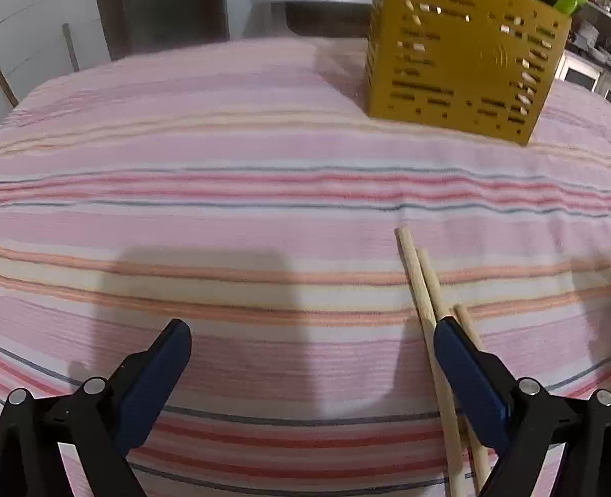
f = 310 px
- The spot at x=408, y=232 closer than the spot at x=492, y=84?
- Yes.
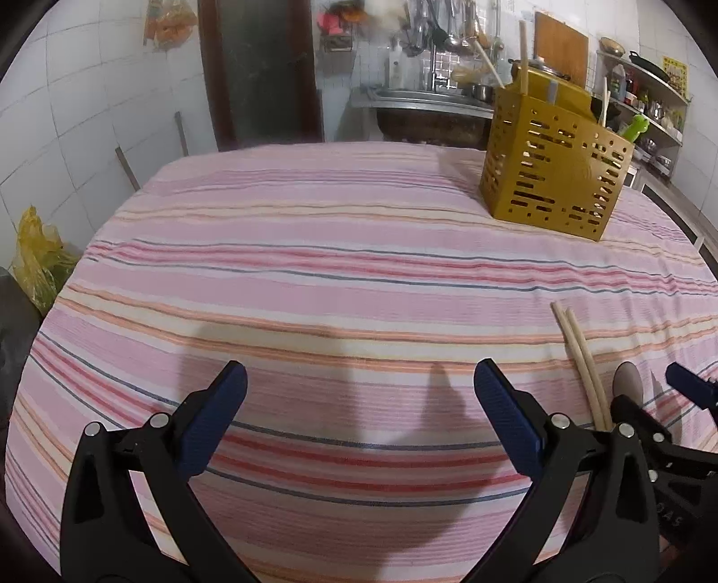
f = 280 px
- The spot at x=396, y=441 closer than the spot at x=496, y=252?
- Yes.
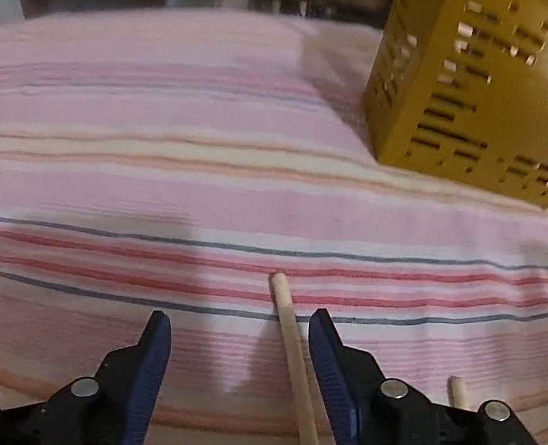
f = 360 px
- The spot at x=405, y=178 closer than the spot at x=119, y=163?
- No.
